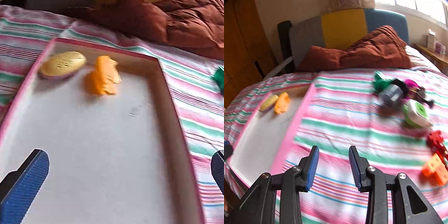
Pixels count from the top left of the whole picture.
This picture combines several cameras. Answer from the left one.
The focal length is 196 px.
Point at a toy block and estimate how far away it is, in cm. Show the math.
Location: (103, 79)
Edges: (91, 77), (118, 73)
Size in the image = sqrt((118 - 91)**2 + (77 - 73)**2) = 27 px
True size ~ 3.8 cm
Depth = focal length * true size / size in the image = 196 * 3.8 / 27 = 27.6 cm
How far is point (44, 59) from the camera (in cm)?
26.1
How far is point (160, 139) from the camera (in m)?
0.237
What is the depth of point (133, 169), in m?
0.195
